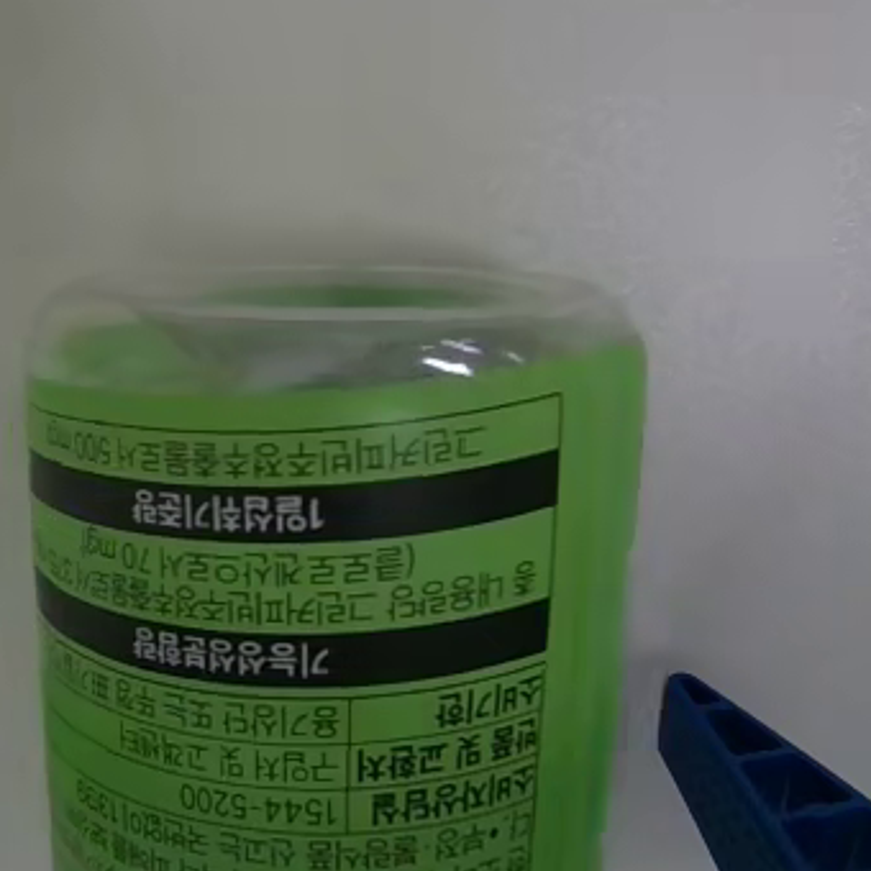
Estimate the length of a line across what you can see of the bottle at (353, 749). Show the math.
Real size: about 5.6 cm
Edge pixels: (47, 749), (610, 749)
Size in the image = 610 - 47 = 563 px
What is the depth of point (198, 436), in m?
0.080
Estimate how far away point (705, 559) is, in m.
0.137
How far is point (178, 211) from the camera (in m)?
0.137
